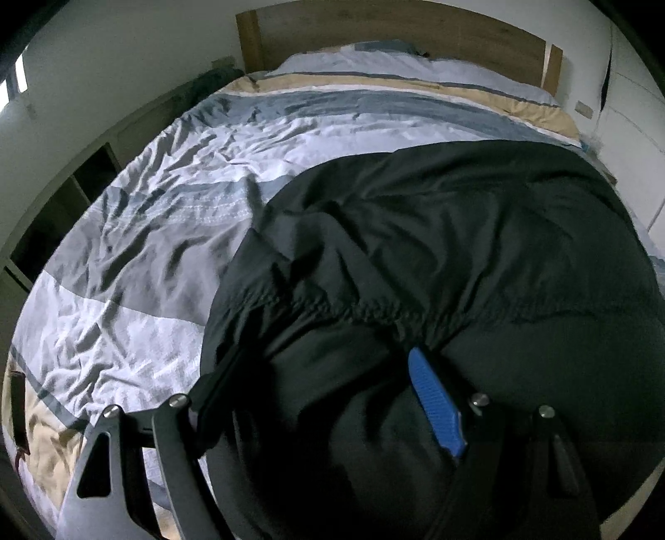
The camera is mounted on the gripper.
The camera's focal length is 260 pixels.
Of the two, pixel (355, 76) and the large bed at pixel (174, 232), the one nearest the camera is the large bed at pixel (174, 232).
When pixel (392, 136) and pixel (451, 89) are compared by distance to the camera, the closer is pixel (392, 136).
For pixel (192, 274) versus pixel (135, 347), the deeper object is pixel (192, 274).
From the viewpoint of this photo, pixel (262, 141) is 50 cm away.
